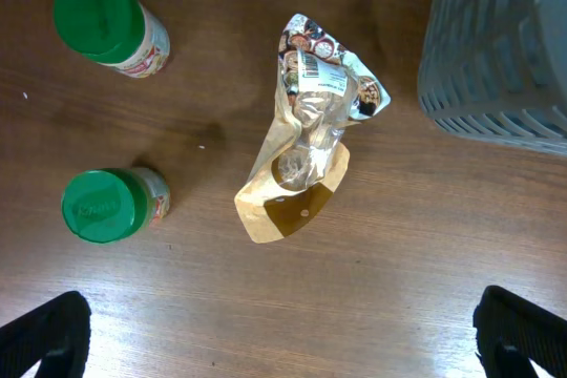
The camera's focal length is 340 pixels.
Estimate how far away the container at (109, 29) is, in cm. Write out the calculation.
Real size: about 9.2 cm
Edges: (62, 38), (168, 38)
Apparent size = 168 - 62 = 106 px
Distance from the camera = focal length * real size / apparent size = 340 * 9.2 / 106 = 29.5 cm
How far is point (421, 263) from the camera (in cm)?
37.5
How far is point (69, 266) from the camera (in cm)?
38.5
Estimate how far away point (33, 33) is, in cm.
36.1
